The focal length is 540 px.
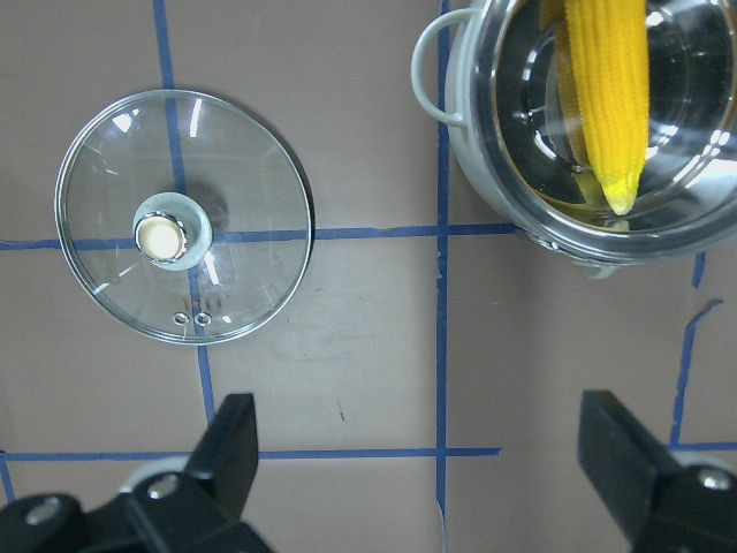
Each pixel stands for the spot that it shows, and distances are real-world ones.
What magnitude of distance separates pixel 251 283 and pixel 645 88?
0.368 metres

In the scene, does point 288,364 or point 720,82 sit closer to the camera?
point 720,82

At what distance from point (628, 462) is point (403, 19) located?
0.421 meters

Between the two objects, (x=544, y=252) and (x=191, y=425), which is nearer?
(x=544, y=252)

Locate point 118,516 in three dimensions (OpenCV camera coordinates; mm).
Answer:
(-47, 43, 96)

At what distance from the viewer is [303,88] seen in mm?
467

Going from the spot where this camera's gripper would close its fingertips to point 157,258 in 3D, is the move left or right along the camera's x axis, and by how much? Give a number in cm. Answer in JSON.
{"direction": "left", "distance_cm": 19.4}

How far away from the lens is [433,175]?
0.485m

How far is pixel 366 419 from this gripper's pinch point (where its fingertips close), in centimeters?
41.3

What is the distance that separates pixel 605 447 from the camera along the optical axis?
5.02 inches

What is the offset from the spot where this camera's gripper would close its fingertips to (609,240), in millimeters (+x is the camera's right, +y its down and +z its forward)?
(145, -62, 205)

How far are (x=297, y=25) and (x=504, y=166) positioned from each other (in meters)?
0.228

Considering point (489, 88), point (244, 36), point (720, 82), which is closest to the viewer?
point (489, 88)

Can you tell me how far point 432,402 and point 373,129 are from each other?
275 mm

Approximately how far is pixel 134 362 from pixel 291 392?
0.532 feet

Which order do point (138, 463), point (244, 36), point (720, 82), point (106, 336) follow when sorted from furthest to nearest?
1. point (138, 463)
2. point (106, 336)
3. point (244, 36)
4. point (720, 82)

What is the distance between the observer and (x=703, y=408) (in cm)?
54.2

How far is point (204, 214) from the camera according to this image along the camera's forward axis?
0.470 meters

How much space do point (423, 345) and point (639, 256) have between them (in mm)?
228

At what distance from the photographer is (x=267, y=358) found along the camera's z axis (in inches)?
21.27

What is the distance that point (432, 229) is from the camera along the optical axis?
0.499 m

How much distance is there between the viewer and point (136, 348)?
541 mm

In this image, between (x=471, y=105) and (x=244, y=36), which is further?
(x=244, y=36)

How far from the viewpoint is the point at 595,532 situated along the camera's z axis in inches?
23.14

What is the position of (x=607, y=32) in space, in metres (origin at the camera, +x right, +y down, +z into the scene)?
(0.154, -0.163, 0.361)

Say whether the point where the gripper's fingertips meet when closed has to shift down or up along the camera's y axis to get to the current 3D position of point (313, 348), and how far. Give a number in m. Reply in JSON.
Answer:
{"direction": "down", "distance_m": 0.035}

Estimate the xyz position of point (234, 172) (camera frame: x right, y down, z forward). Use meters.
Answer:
(-0.131, -0.093, 0.490)
